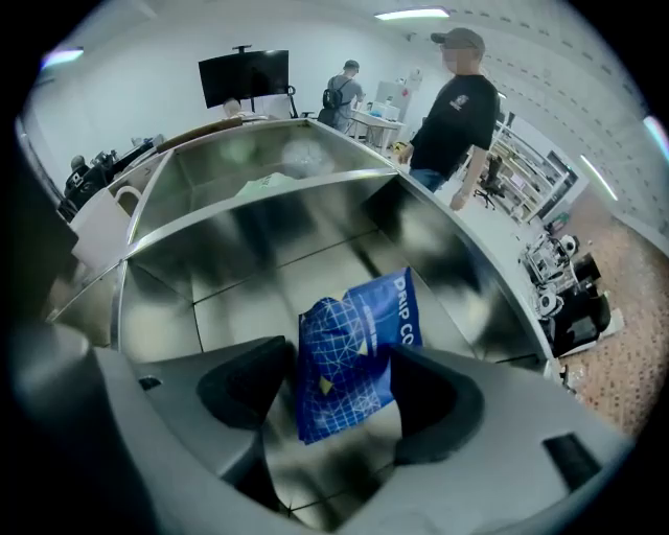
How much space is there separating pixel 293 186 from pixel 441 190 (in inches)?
128.04

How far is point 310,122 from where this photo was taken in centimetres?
20.2

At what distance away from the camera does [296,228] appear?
0.124 m

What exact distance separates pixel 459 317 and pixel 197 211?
0.774 feet

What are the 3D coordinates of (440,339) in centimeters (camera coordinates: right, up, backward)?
(10.3, -7.4, -13.0)

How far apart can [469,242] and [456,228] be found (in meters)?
0.017

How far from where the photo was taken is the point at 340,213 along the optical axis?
0.448 feet

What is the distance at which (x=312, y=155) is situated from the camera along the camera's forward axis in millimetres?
246

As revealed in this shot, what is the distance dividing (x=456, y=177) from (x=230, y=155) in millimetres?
4557

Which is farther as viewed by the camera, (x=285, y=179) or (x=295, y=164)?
(x=295, y=164)

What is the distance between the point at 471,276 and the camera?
11.2 centimetres

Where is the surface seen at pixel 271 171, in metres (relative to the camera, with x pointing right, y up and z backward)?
(-0.112, 0.159, -0.235)

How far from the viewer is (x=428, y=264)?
150mm

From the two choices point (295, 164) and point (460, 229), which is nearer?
point (460, 229)

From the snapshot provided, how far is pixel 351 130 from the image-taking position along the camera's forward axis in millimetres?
2770

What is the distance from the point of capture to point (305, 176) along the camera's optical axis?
0.246 meters

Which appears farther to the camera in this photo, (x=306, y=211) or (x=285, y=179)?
(x=285, y=179)

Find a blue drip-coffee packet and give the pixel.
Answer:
(355, 351)
